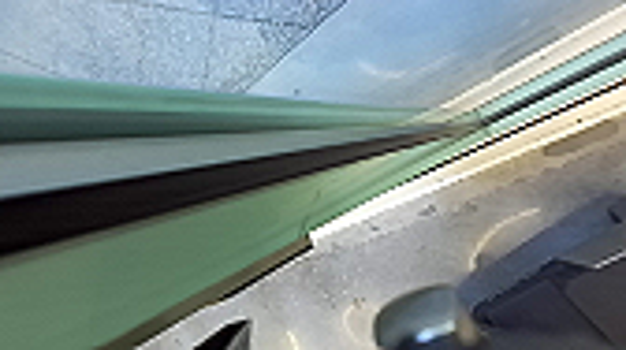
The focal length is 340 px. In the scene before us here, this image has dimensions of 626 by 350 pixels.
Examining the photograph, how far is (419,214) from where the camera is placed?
1085 millimetres

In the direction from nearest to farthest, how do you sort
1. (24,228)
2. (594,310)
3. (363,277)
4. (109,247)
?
1. (24,228)
2. (109,247)
3. (594,310)
4. (363,277)

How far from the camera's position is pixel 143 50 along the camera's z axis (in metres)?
1.23

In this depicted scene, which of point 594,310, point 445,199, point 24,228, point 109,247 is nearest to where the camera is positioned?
point 24,228

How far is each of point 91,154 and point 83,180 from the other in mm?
18

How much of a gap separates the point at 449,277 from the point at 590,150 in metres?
0.52

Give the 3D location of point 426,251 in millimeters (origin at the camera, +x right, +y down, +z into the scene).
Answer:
(369, 247, 1089)

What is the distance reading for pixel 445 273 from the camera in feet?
3.50

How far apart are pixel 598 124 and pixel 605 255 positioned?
1.142 feet

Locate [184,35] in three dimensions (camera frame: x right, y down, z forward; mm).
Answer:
(-423, -464, 1117)

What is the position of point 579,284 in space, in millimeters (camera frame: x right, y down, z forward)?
(537, 222, 677)

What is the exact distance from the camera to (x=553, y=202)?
0.89m

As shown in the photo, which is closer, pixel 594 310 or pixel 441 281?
pixel 594 310

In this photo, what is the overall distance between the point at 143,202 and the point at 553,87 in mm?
788

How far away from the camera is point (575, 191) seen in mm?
860

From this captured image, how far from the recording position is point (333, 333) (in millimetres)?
1331

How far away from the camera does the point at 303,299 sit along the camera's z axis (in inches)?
54.55

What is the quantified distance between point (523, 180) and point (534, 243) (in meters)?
0.17

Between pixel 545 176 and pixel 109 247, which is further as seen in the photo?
pixel 545 176

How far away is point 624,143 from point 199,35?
1.21m

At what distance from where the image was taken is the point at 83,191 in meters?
0.13

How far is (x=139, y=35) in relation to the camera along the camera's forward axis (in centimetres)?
120.2
